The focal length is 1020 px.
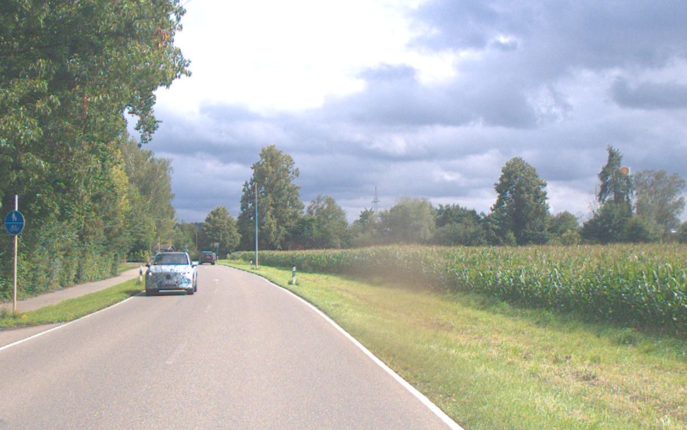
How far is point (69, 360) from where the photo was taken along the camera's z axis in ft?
48.8

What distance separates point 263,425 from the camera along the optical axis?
29.6 feet

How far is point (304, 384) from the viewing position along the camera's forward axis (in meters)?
12.2

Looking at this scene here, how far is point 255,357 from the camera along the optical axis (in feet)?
50.0

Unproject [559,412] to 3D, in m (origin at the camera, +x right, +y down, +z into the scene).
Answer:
(2.20, 1.92, 10.44)

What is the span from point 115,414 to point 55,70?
21.4 meters

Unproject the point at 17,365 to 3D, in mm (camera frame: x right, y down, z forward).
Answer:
(-4717, 2065, 14375)

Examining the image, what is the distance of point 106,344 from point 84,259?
47.8m

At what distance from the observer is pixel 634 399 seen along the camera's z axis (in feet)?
40.4

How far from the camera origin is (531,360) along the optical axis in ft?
55.5

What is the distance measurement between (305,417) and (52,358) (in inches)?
267

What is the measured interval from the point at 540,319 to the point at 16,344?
14507mm

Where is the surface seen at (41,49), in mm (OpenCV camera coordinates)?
(-9161, -4775, 30493)

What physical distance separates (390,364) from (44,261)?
116ft

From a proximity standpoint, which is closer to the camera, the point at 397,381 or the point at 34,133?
the point at 397,381

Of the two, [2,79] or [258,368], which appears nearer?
[258,368]

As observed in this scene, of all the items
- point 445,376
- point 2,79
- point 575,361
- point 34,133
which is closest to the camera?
point 445,376

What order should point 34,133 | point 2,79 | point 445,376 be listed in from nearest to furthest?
point 445,376
point 34,133
point 2,79

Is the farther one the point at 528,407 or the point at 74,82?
the point at 74,82

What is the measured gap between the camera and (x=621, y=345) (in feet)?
66.4

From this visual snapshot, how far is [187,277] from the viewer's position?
39885mm

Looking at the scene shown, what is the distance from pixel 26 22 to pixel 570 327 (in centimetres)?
1645

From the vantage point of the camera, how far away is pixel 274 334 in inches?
774
